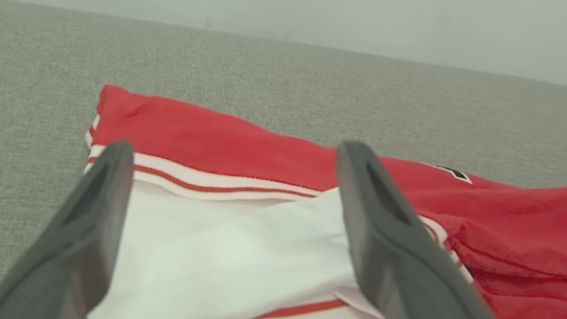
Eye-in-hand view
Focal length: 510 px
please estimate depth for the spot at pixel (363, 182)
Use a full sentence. The estimated depth of the spot at pixel (363, 182) from the camera is 9.2 cm.
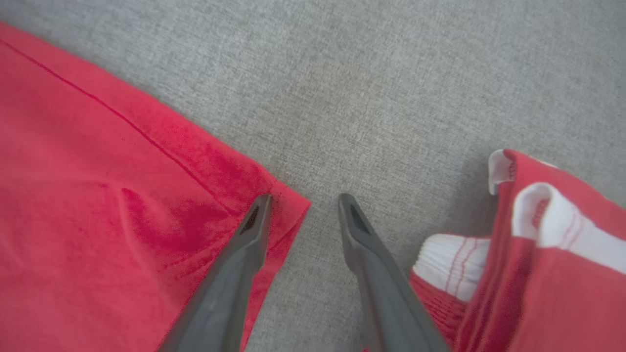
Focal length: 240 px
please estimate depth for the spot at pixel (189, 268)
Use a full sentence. The estimated depth of the spot at pixel (189, 268) from the camera is 9.8 cm.
